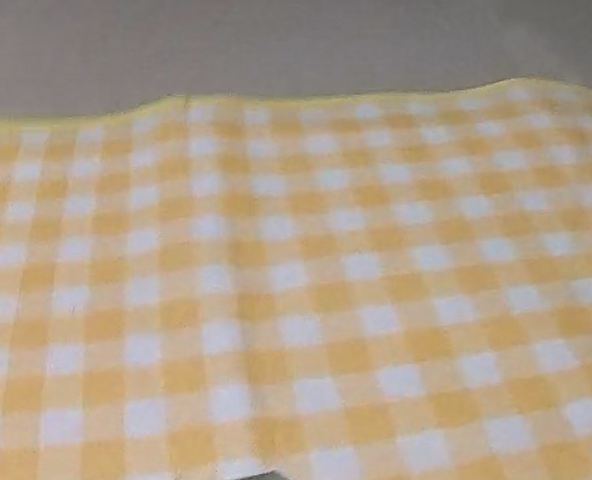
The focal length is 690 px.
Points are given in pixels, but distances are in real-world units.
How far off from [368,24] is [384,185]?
0.289 meters

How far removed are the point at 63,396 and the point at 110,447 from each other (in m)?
0.041

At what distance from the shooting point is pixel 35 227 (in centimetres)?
41.8

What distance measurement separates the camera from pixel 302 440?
30.0 cm

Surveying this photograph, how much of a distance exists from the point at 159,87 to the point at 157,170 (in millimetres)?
130

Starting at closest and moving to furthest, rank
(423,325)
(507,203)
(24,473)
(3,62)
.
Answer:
1. (24,473)
2. (423,325)
3. (507,203)
4. (3,62)

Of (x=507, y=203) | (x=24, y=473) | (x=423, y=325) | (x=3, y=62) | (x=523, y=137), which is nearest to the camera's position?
(x=24, y=473)

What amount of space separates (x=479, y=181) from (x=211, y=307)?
0.204 meters

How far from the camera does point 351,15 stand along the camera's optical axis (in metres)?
0.695

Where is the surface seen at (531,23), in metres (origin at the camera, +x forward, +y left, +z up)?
(0.712, -0.250, 0.251)

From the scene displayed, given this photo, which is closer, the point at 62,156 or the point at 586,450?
the point at 586,450

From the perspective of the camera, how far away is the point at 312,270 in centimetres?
38.9

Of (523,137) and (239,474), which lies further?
(523,137)

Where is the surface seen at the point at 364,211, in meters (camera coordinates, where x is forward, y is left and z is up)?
(0.429, -0.042, 0.018)

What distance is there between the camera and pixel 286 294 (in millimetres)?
372

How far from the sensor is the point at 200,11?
698mm

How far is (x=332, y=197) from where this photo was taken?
44.2 cm

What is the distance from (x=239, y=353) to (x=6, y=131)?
0.289 m

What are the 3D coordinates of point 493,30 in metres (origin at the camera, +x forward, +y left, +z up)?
(0.684, -0.198, 0.227)

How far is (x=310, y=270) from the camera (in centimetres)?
38.9

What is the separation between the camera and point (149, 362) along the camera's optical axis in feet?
1.102

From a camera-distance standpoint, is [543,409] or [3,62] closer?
[543,409]

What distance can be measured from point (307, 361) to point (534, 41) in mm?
492
